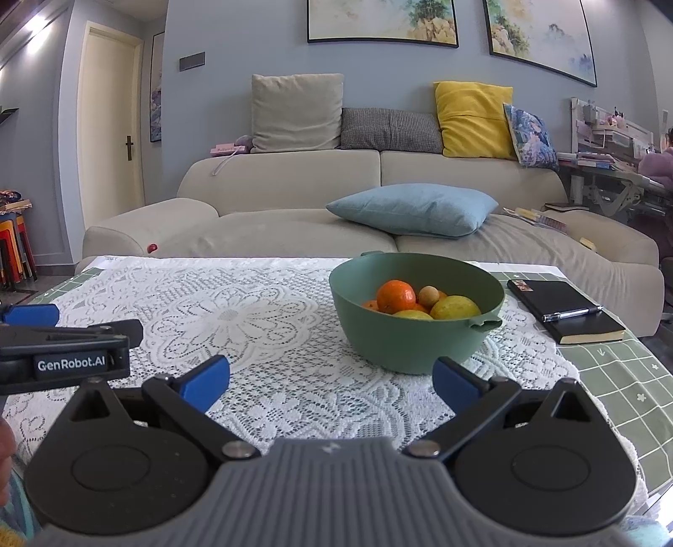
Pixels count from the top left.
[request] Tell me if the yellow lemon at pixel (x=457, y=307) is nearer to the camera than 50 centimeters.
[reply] Yep.
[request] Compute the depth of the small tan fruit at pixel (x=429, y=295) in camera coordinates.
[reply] 36.5 centimeters from the camera.
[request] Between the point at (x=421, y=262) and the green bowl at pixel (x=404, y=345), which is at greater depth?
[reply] The point at (x=421, y=262) is farther.
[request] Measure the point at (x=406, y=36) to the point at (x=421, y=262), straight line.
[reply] About 150.0 centimeters.
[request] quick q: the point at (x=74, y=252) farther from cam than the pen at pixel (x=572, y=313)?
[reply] Yep.
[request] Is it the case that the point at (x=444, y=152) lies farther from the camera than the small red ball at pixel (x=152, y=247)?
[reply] Yep.
